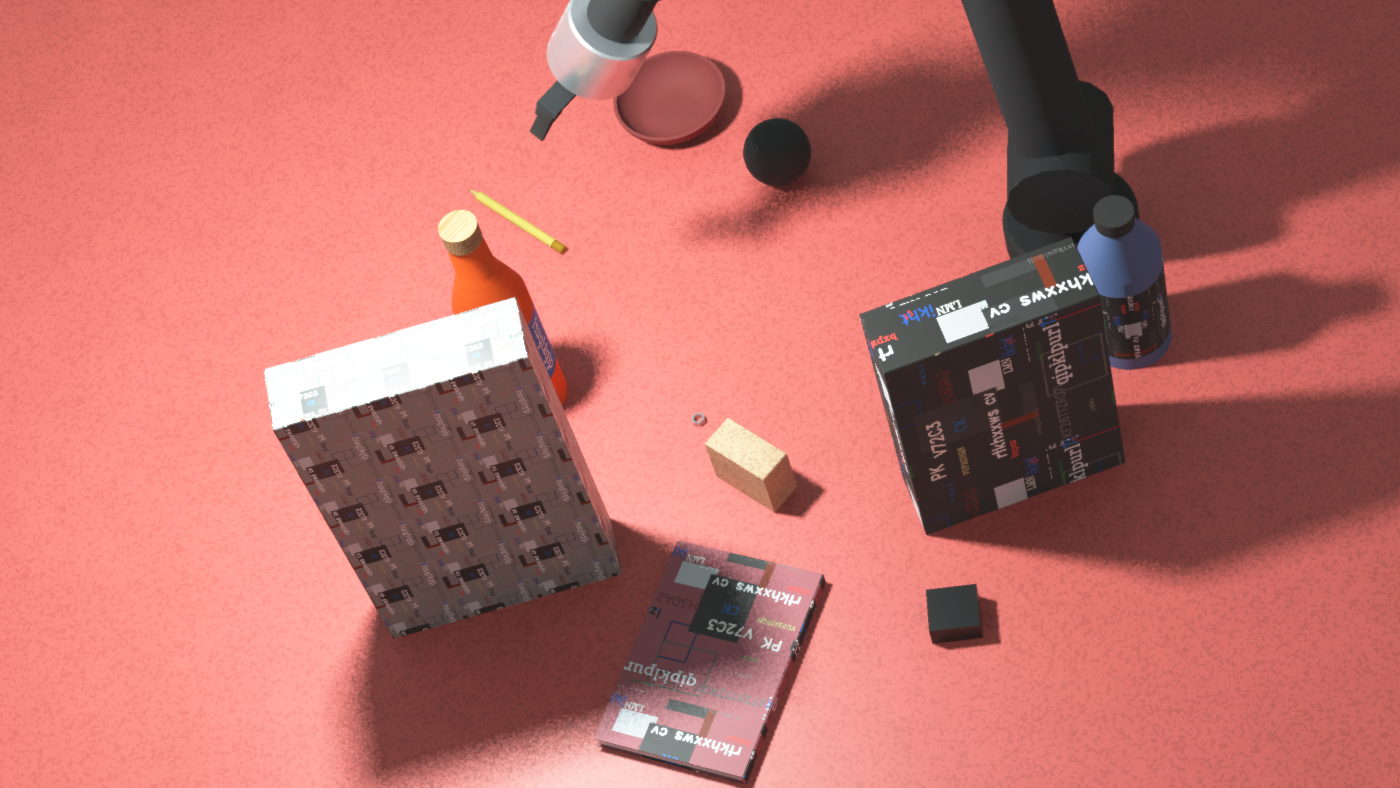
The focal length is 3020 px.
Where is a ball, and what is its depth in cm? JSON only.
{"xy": [777, 152], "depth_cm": 247.7}
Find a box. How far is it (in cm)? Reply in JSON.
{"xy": [997, 385], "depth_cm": 217.6}
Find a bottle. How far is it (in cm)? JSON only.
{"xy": [1128, 283], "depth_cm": 225.9}
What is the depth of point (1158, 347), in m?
2.34
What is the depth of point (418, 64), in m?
2.68
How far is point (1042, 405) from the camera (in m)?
2.21
